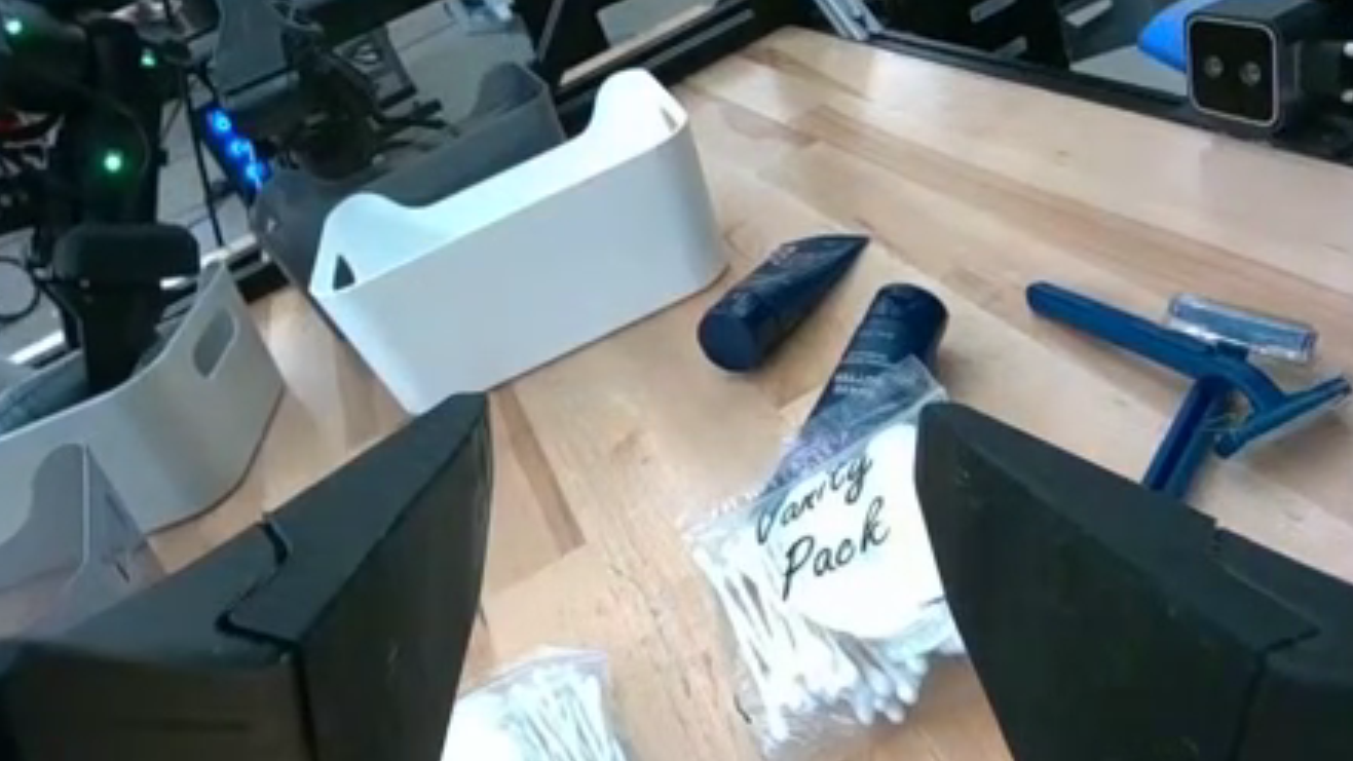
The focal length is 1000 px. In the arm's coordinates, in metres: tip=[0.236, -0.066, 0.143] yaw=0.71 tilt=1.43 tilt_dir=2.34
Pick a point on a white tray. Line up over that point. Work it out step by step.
White tray: at (519, 257)
Going straight down, the gripper lands: below the picture
Error right in the picture ≈ -0.098 m
Error up in the picture ≈ 0.289 m
Picture right, in the arm's axes = (cos(yaw), sin(yaw)) = (cos(0.71), sin(0.71)) = (0.758, 0.652)
Picture up, in the arm's axes = (-sin(yaw), cos(yaw)) = (-0.652, 0.758)
Move = error right × picture right + error up × picture up = -0.098 × (0.758, 0.652) + 0.289 × (-0.652, 0.758) = (-0.263, 0.155) m
Target = tip + move = (0.236, -0.066) + (-0.263, 0.155) = (-0.027, 0.089) m
Distance to move = √((-0.263)² + 0.155²) = 0.305 m
Lined up before the move (within 0.02 m)? 0.305 ≥ 0.02, so no
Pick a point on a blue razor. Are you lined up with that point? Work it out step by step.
Blue razor: at (1181, 346)
Going straight down, the gripper lands: below the picture
Error right in the picture ≈ 0.111 m
Error up in the picture ≈ 0.159 m
Picture right, in the arm's axes = (cos(yaw), sin(yaw)) = (cos(0.71), sin(0.71)) = (0.758, 0.652)
Picture up, in the arm's axes = (-sin(yaw), cos(yaw)) = (-0.652, 0.758)
Move = error right × picture right + error up × picture up = 0.111 × (0.758, 0.652) + 0.159 × (-0.652, 0.758) = (-0.020, 0.193) m
Target = tip + move = (0.236, -0.066) + (-0.020, 0.193) = (0.216, 0.127) m
Distance to move = √((-0.020)² + 0.193²) = 0.194 m
Lined up (within 0.02 m)? 0.194 ≥ 0.02, so no
